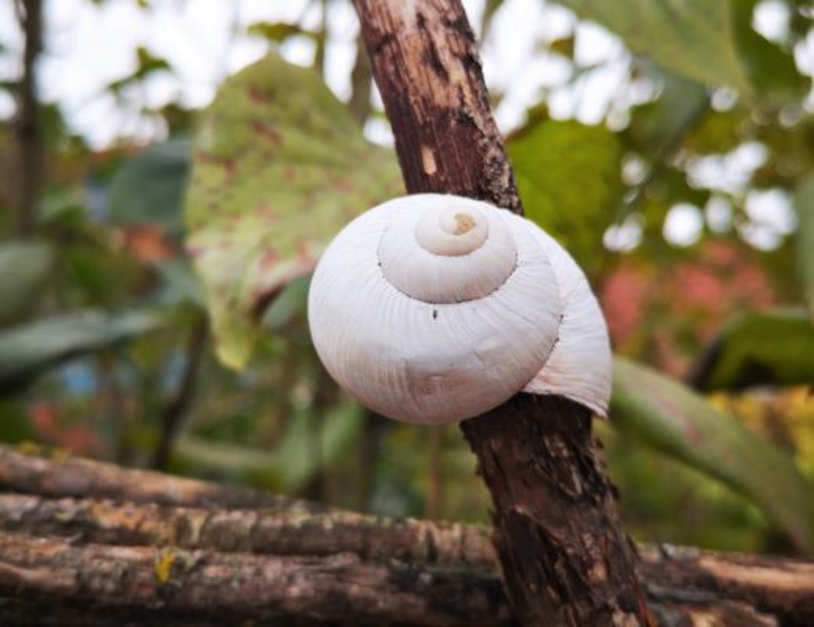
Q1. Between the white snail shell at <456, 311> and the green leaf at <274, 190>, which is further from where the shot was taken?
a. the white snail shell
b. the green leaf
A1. b.

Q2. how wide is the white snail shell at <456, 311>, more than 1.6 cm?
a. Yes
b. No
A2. a.

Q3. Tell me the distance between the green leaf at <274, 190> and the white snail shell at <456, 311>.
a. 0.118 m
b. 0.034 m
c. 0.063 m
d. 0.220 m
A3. c.

